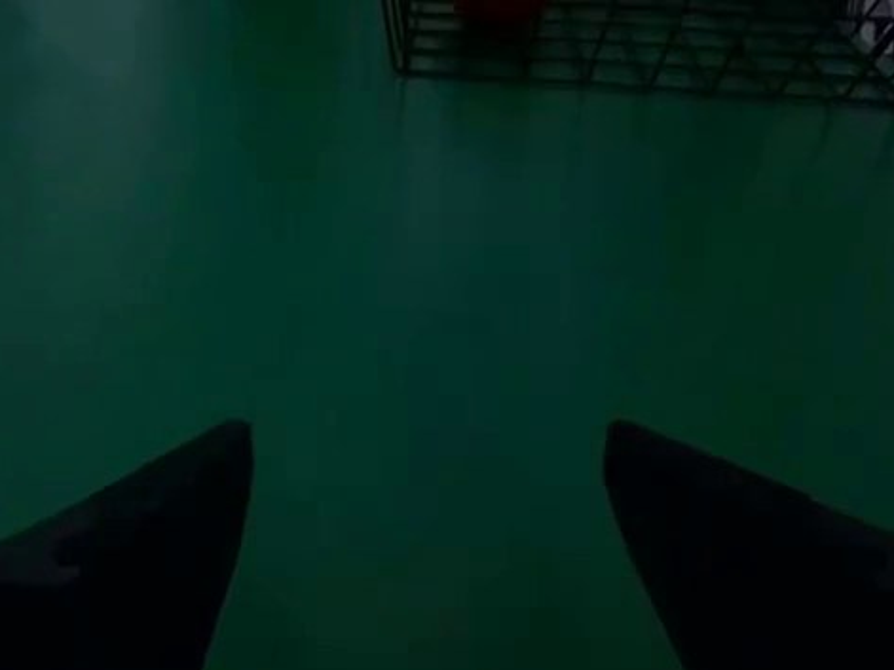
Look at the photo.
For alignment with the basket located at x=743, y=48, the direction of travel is right.
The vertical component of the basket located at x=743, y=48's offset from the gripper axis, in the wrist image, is 9.5 centimeters up.
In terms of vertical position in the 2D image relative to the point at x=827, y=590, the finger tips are further up.
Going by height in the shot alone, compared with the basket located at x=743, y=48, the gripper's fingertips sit lower.
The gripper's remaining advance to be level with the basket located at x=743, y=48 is 27.3 centimeters.
